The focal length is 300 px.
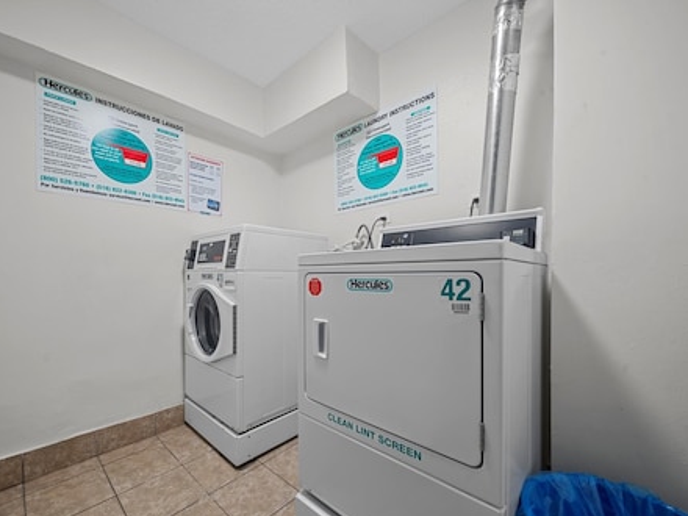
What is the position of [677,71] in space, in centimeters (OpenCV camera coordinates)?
(86, -48, 98)

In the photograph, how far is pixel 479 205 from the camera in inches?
59.0

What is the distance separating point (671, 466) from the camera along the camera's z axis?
2.96ft

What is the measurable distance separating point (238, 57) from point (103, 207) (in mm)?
1266

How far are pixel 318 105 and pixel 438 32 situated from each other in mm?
736

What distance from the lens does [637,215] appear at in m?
0.99

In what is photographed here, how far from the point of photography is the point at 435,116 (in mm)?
1821

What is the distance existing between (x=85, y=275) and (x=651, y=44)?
2.42 meters

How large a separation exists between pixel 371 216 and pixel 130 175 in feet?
4.89

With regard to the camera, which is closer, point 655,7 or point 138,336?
point 655,7

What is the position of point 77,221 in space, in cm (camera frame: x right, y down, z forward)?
(-146, -19, 149)

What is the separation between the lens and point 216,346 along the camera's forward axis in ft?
4.99

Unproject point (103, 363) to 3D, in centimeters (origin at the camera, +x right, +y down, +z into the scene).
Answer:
(-138, 61, 151)

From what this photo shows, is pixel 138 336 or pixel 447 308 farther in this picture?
pixel 138 336

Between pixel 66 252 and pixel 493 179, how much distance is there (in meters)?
2.13

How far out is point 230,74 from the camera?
2118 mm

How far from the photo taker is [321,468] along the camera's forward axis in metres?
0.98

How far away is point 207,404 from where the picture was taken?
1.62 m

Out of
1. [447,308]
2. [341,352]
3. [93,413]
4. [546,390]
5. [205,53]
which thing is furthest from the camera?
[205,53]

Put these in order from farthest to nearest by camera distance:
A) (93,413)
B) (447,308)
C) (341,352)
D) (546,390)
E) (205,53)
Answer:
(205,53) → (93,413) → (546,390) → (341,352) → (447,308)

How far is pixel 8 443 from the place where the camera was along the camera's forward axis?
117 centimetres

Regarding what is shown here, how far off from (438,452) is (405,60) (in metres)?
2.04
